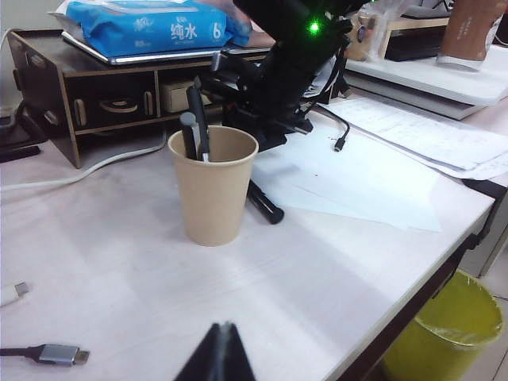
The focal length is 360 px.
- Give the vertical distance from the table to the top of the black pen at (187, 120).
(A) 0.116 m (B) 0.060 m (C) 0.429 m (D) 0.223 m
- A
